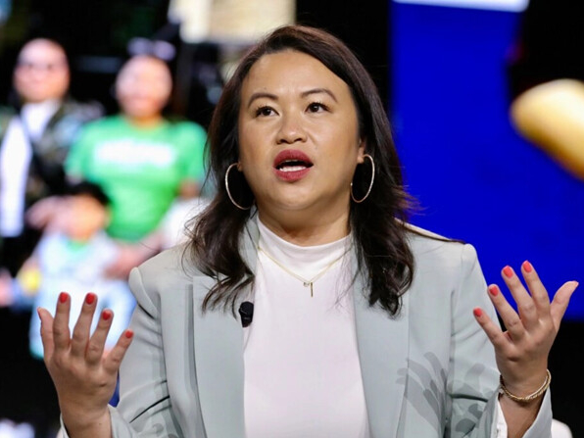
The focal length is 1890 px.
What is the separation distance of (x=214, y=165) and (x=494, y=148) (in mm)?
3526

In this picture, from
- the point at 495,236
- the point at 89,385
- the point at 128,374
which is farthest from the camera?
the point at 495,236

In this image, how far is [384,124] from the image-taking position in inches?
157

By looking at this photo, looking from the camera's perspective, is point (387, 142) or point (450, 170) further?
point (450, 170)

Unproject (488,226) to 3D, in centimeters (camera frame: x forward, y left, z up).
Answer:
(749, -78, -3)

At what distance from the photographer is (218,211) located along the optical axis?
404cm

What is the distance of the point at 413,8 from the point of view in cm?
759

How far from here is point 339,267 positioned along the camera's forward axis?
3.89 metres

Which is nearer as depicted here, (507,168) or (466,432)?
(466,432)

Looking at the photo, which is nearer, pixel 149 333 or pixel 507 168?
pixel 149 333

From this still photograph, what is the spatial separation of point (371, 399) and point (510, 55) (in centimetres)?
415

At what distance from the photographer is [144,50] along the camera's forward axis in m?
7.79

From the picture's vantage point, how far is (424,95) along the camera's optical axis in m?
7.56

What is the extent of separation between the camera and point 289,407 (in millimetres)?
3582

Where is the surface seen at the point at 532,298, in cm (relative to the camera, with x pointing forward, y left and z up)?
(313, -40, -13)

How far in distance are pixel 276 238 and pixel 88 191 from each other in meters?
3.94

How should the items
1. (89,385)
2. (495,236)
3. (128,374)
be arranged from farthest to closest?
(495,236) > (128,374) > (89,385)

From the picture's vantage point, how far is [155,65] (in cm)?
779

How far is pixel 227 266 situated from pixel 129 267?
13.0ft

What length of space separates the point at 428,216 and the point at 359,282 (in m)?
3.70

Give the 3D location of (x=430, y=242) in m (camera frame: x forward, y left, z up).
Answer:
(3.90, -0.29, -0.05)

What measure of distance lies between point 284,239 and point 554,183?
369cm

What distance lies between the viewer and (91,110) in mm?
7795
